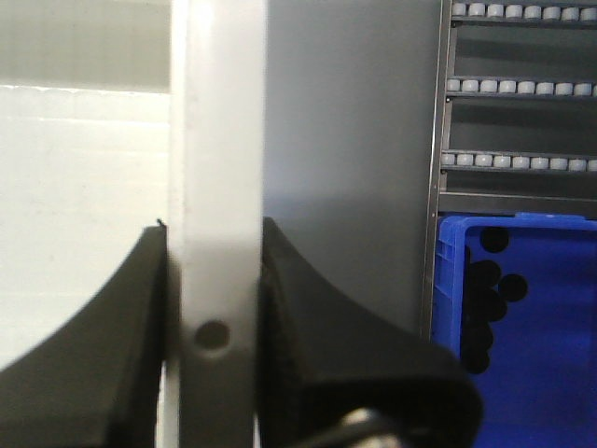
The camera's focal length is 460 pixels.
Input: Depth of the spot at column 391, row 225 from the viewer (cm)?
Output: 103.6 cm
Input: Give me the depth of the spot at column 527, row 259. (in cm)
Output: 91.2 cm
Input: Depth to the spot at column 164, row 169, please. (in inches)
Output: 11.5 in
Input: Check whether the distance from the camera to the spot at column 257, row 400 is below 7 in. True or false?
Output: true
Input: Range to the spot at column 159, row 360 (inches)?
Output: 3.5 in
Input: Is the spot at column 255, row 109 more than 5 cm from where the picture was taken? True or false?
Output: true
